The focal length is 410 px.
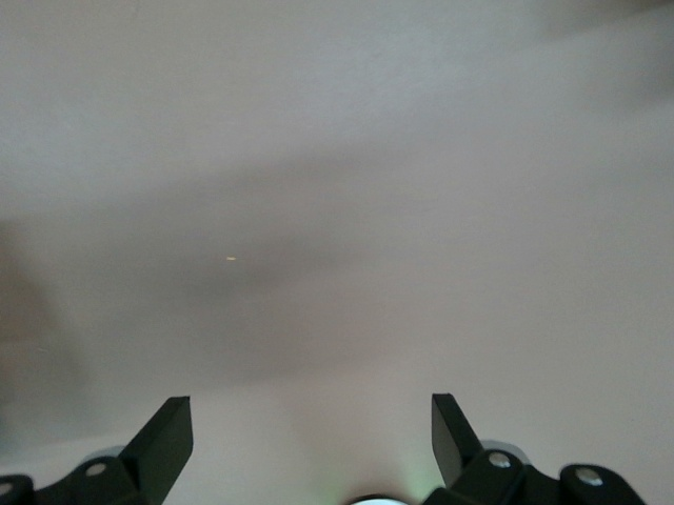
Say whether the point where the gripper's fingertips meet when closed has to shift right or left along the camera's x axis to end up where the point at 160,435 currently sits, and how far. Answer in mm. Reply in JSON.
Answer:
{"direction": "left", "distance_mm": 43}

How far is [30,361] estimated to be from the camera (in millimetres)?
595

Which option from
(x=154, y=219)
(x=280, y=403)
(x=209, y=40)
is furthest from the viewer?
(x=280, y=403)

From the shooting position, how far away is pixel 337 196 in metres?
0.509

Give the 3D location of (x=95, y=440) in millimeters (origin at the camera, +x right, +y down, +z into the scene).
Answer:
(-389, 297, 642)

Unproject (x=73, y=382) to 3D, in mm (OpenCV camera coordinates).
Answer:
(-401, 193, 607)

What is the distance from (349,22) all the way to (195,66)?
0.592 ft

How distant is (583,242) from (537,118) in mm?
174

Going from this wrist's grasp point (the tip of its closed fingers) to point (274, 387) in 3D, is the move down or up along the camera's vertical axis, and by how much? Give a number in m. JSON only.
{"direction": "down", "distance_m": 0.139}

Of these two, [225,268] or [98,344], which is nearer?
[225,268]

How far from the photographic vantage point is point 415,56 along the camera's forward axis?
0.455 metres

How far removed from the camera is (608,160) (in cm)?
49.0

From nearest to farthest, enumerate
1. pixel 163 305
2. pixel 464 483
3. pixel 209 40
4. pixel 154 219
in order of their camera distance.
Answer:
pixel 464 483, pixel 209 40, pixel 154 219, pixel 163 305

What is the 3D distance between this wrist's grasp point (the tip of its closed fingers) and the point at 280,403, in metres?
0.486

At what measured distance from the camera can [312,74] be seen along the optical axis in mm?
463

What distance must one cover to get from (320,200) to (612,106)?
35.9 cm

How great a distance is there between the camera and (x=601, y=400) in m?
0.605

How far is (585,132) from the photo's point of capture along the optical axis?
480 mm

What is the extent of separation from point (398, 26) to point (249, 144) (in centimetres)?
21.5

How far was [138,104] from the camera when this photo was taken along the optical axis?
476 millimetres

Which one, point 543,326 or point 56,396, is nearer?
point 543,326

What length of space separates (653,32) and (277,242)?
490 mm

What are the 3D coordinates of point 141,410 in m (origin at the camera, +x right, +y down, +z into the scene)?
(-0.305, 0.241, 0.622)

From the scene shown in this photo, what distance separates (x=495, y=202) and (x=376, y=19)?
256 millimetres

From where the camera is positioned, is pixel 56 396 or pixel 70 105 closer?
pixel 70 105

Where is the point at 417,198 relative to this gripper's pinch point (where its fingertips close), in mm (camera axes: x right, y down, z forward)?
(108, -129, 345)

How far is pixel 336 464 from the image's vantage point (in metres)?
0.653
